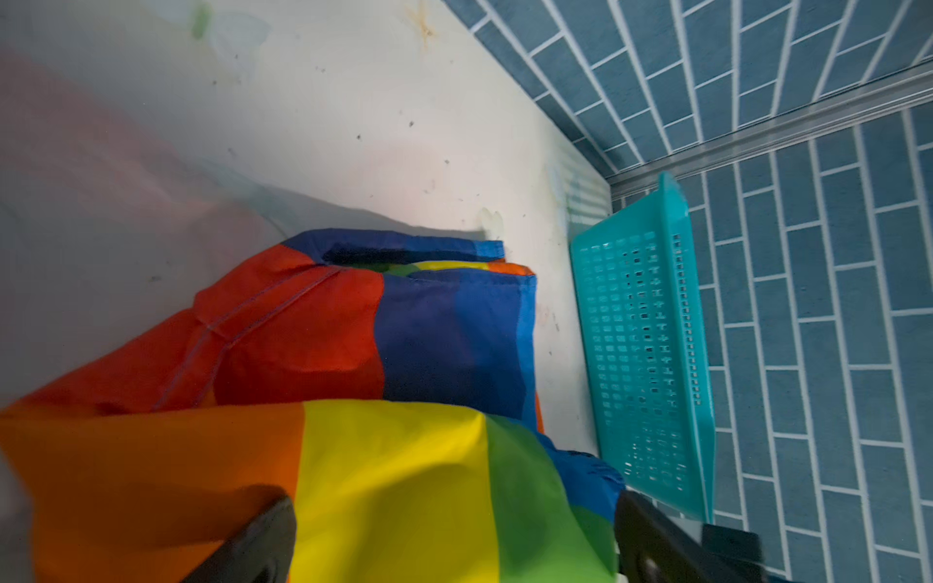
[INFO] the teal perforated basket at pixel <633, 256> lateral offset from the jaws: right: 188 mm
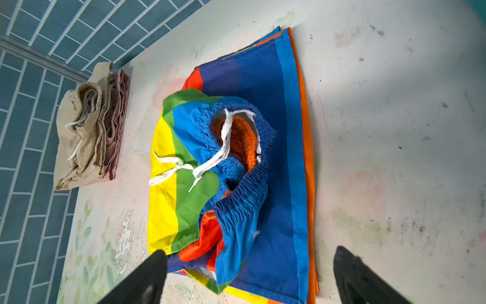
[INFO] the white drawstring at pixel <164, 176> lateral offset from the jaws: left: 117 mm
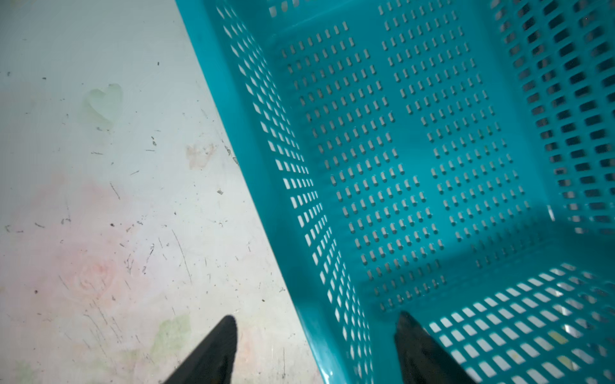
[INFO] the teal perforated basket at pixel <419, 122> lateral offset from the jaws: right: 105 mm
